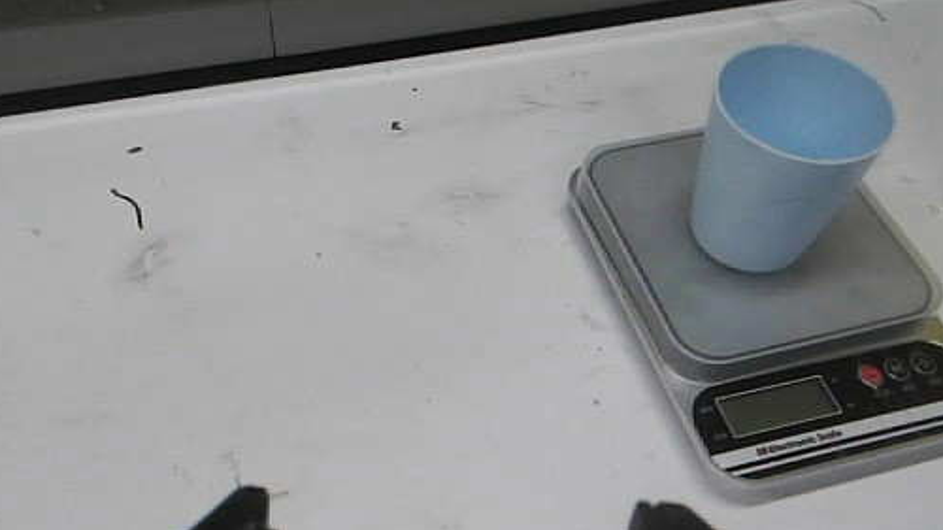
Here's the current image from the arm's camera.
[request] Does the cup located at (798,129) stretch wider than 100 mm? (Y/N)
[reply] N.
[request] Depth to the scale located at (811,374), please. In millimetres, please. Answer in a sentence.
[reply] The estimated depth of the scale located at (811,374) from the camera is 429 mm.
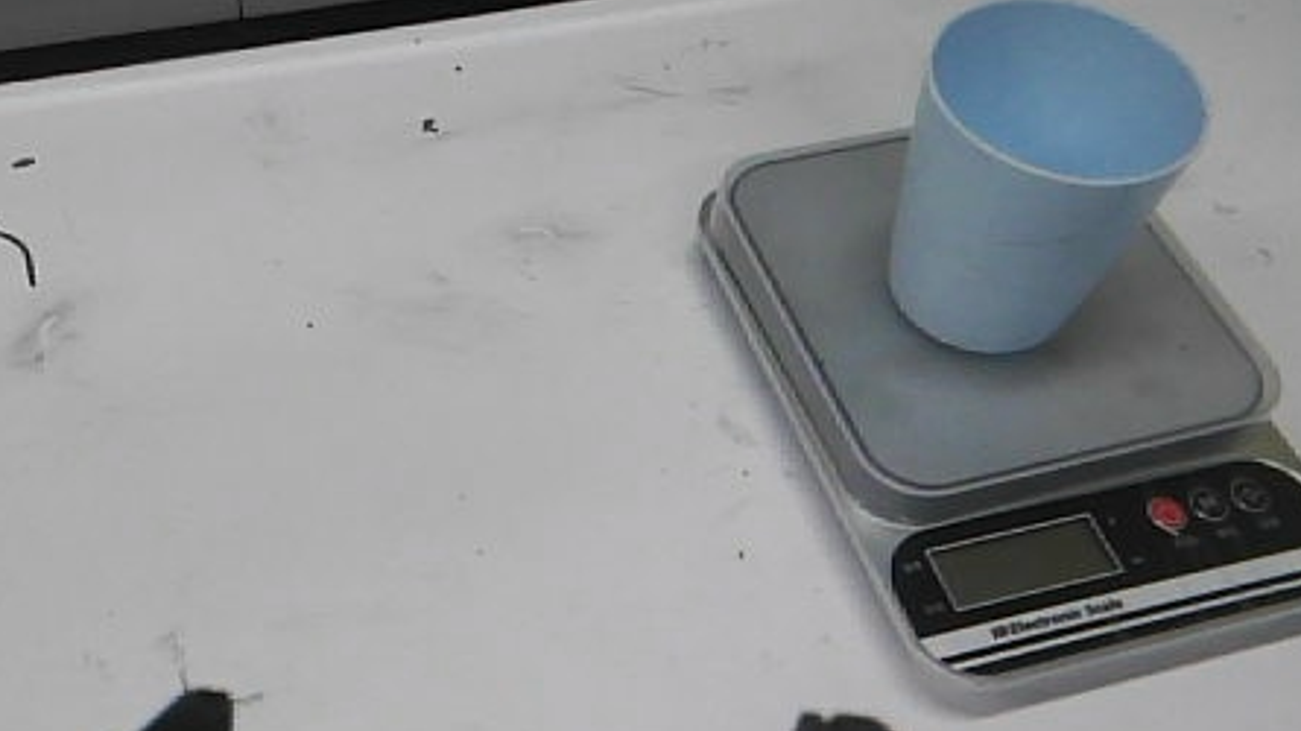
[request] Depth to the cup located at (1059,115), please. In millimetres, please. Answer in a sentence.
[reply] The estimated depth of the cup located at (1059,115) from the camera is 426 mm.
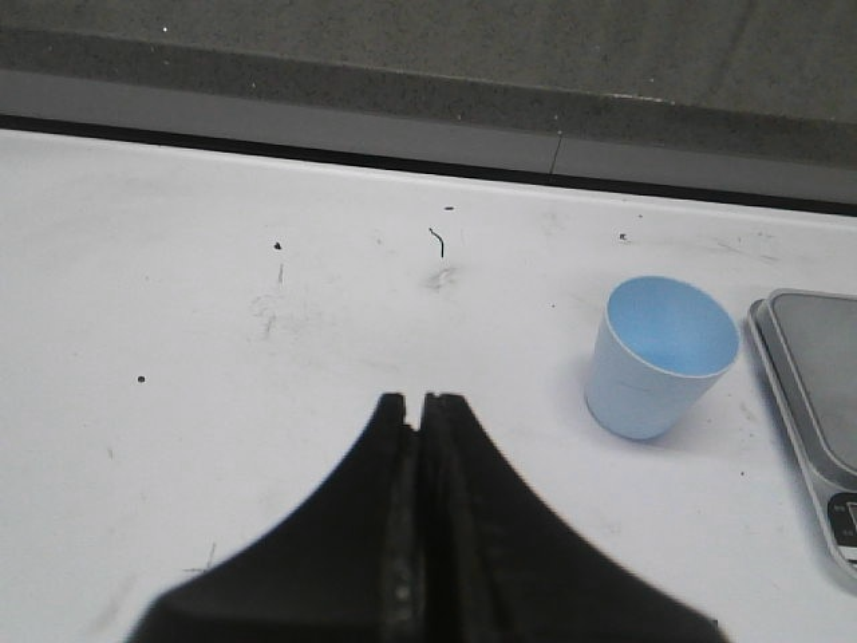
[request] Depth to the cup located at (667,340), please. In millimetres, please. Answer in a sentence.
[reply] The estimated depth of the cup located at (667,340) from the camera is 428 mm.
